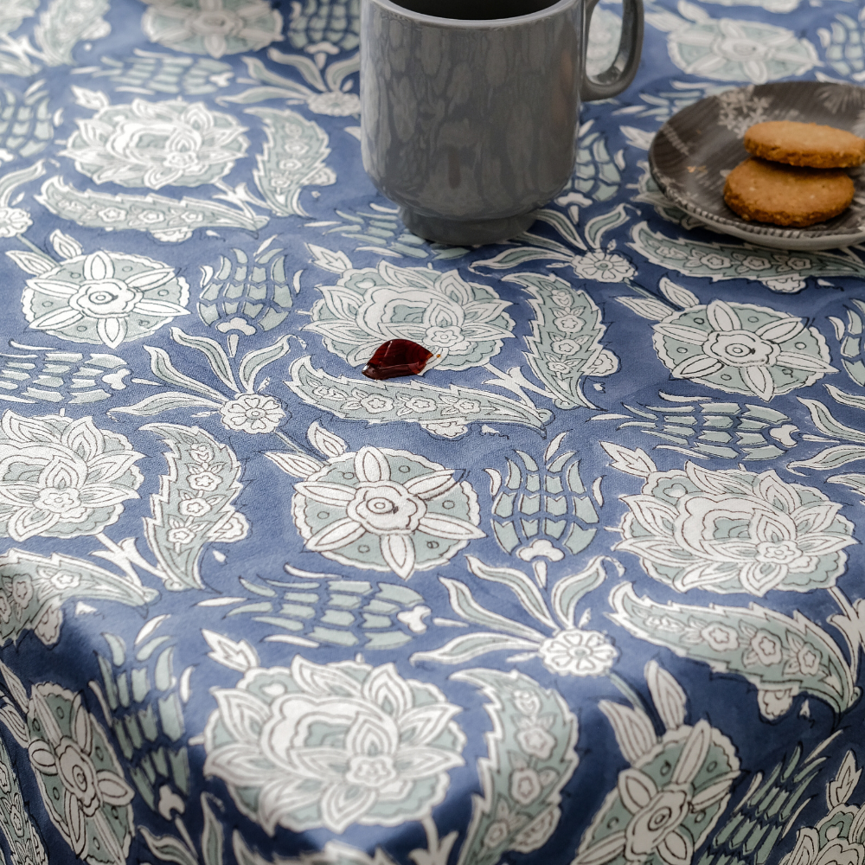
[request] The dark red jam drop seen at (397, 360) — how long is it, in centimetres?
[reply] 2.7 cm.
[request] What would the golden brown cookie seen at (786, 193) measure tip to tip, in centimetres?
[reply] 5.2 cm.
